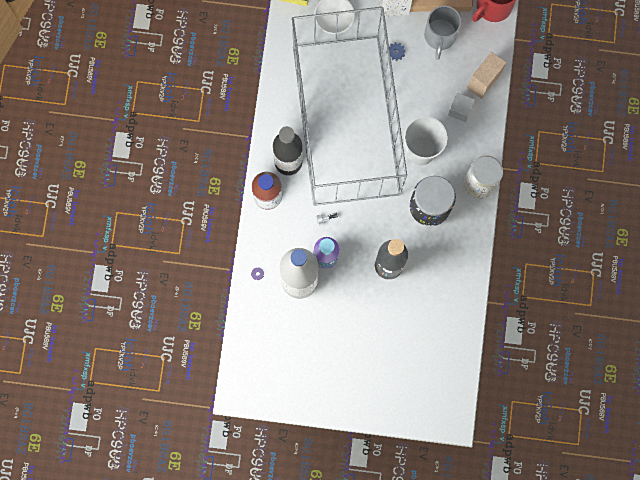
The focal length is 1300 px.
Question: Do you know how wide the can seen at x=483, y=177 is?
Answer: about 0.06 m

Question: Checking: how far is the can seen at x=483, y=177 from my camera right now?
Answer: about 2.62 m

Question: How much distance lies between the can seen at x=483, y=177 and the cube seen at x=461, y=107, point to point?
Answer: about 0.19 m

